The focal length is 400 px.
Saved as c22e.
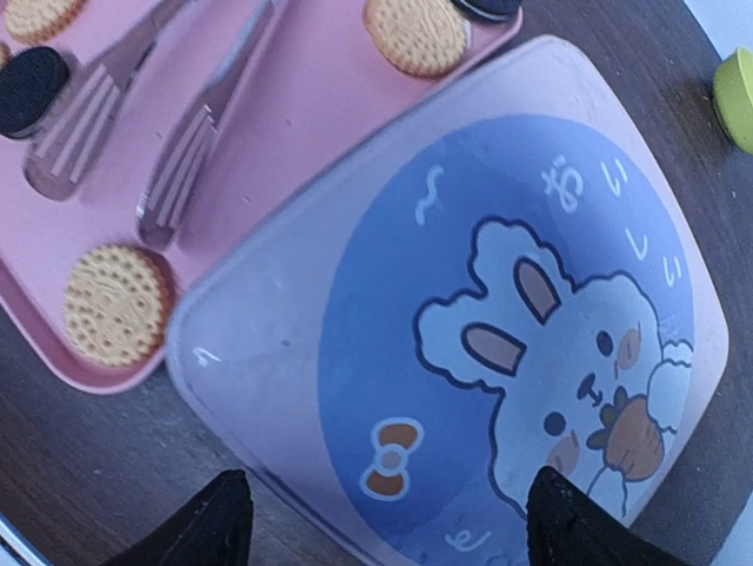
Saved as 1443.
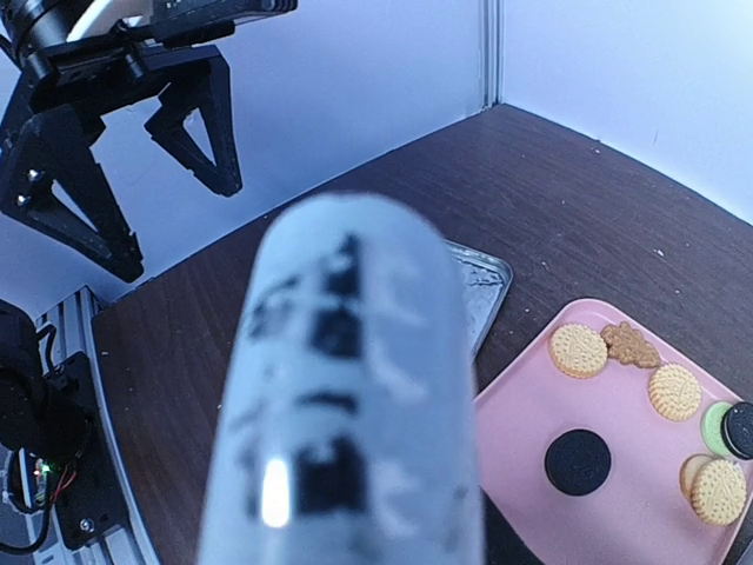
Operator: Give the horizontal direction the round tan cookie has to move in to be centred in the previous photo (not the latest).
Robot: right
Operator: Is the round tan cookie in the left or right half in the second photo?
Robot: right
